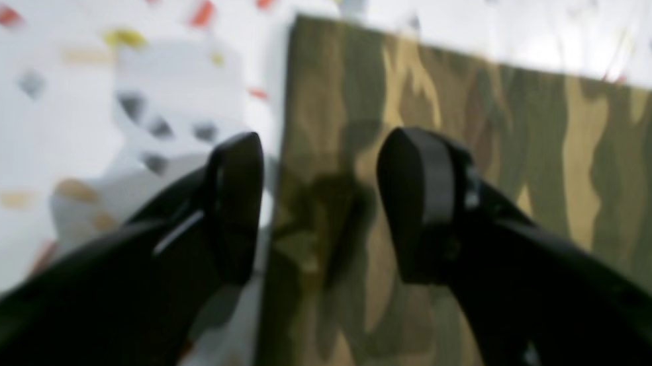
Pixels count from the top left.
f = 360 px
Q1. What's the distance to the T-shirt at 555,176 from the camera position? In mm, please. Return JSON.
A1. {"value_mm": 144}

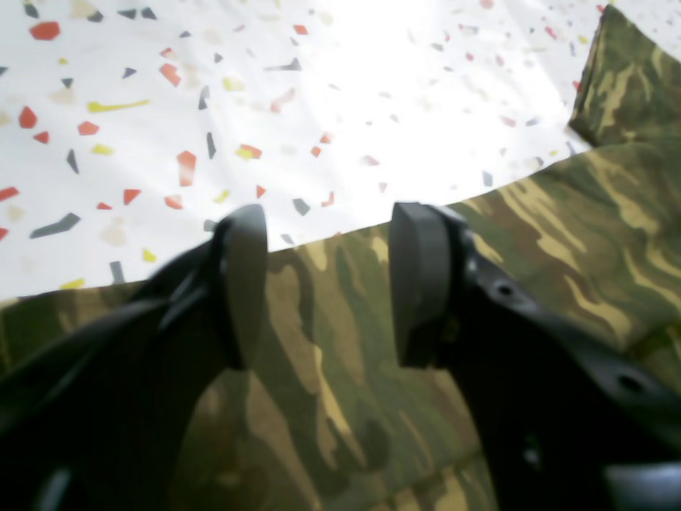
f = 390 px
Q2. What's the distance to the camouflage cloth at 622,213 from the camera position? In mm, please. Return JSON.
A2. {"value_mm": 243}

